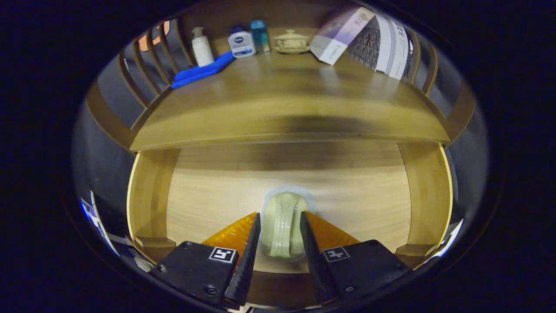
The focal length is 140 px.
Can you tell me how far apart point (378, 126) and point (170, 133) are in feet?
0.782

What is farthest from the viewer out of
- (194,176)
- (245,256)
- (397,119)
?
(194,176)

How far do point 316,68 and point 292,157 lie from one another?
0.179 meters

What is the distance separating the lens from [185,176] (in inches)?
8.67

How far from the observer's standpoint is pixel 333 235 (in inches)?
3.40

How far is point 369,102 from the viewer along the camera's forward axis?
0.424ft

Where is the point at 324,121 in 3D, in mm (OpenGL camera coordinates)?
(38, 37, -117)

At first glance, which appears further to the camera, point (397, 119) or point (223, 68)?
point (223, 68)

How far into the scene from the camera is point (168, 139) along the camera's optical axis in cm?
12.7

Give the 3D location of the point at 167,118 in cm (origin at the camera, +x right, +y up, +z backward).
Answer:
(-17.8, 7.2, -15.1)

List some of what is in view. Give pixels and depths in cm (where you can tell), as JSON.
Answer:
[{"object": "open drawer", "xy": [150, 195]}, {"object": "pale green cup", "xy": [282, 226], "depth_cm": 12.4}]

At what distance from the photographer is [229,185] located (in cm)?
20.6

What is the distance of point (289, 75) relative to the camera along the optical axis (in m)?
0.168

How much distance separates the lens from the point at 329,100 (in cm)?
13.2

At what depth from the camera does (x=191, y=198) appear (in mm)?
199

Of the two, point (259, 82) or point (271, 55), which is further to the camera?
point (271, 55)

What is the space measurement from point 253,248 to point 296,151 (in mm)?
172

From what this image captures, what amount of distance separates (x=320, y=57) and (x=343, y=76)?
0.222 feet
